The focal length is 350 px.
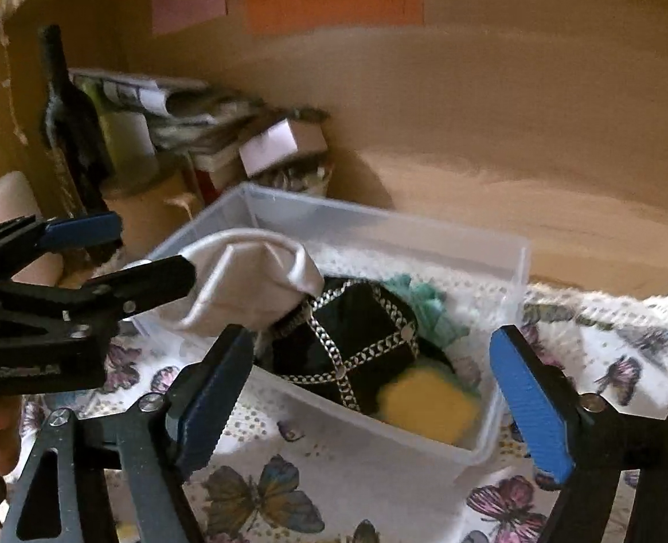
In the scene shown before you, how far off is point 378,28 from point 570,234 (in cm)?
30.3

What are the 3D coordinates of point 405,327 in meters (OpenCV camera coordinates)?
(0.040, 0.033, 0.199)

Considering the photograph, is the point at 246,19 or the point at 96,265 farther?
the point at 96,265

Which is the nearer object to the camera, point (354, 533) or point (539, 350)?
point (354, 533)

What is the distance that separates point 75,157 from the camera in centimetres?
27.5

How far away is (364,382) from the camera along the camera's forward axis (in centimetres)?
18.9

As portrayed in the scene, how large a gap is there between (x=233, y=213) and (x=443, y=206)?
8.99 inches

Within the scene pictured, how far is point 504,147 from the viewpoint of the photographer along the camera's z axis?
1.020ft

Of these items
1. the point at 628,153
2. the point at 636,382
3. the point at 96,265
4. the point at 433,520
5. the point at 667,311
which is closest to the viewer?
the point at 433,520

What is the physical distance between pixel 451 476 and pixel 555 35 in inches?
14.10

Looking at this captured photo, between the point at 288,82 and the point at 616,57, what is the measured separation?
0.352 meters

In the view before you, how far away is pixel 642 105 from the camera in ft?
0.693

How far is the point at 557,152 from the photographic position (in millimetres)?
287

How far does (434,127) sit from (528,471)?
317 mm

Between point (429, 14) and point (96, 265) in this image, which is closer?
point (429, 14)

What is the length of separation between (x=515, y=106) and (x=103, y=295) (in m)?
0.350

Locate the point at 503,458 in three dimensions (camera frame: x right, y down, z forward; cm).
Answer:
(9.7, 11.4, 17.3)

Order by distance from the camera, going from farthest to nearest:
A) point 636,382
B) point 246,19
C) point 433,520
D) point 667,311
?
point 246,19, point 667,311, point 636,382, point 433,520

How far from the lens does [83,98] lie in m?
0.262

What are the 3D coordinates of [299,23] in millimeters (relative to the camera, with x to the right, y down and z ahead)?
(-44, -262, 311)

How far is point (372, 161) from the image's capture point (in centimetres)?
38.5

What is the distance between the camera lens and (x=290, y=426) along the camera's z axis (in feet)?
0.706

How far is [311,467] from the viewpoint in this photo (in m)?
0.192
